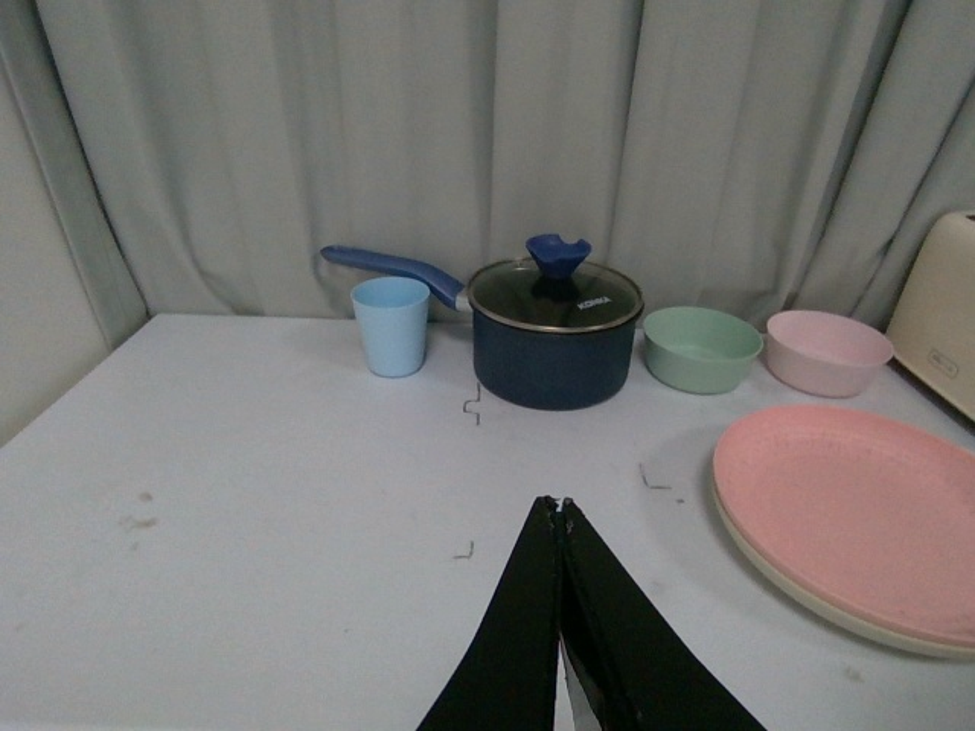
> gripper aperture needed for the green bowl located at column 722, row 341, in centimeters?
11.5
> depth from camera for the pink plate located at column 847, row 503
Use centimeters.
46.4
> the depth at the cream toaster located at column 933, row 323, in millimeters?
598
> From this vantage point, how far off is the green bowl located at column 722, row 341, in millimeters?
657
